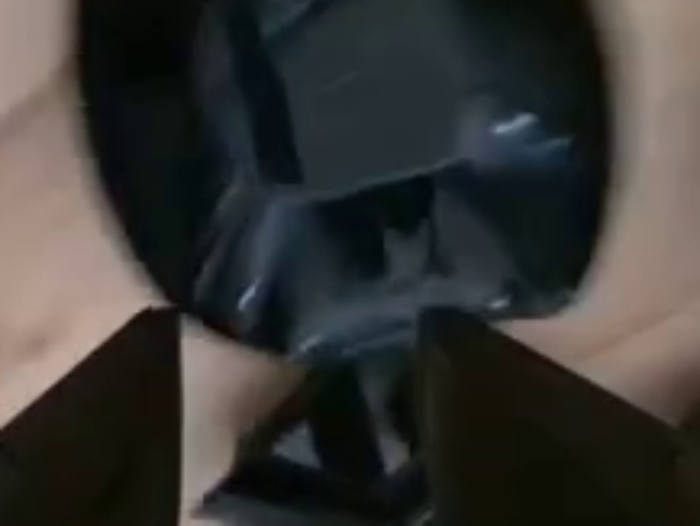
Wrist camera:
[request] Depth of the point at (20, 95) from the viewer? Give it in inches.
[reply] 6.9 inches
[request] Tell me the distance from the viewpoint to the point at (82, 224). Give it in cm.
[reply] 19.6 centimetres
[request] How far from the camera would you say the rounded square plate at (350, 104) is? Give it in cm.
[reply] 16.3 centimetres
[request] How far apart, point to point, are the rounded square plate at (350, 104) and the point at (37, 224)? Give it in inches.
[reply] 2.7 inches
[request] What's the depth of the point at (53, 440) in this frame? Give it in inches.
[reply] 2.9 inches
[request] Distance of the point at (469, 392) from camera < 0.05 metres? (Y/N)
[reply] N
